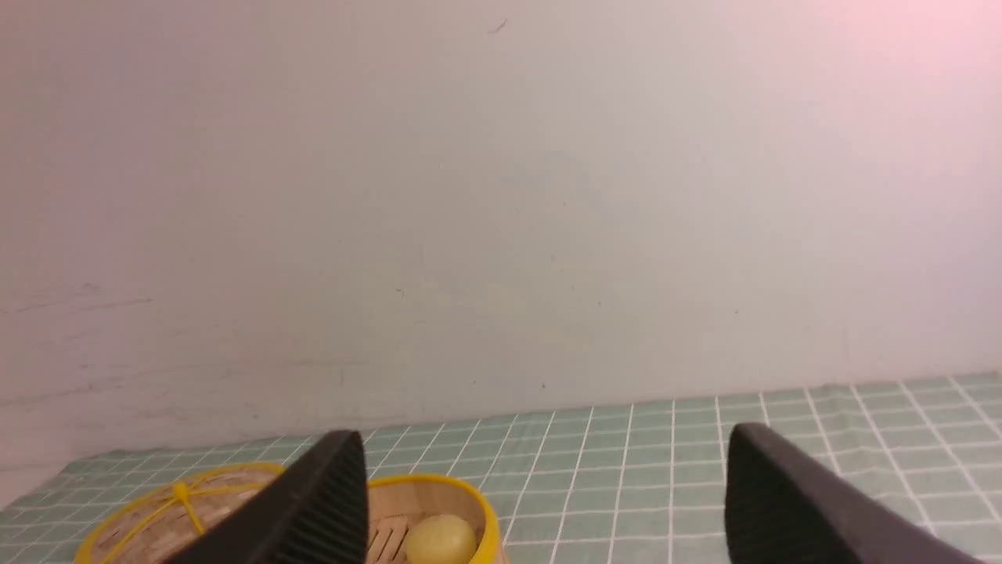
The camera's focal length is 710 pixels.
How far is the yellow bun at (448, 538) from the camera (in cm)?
55.8
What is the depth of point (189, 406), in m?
1.008
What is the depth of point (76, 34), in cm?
83.7
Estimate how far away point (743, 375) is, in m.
0.818
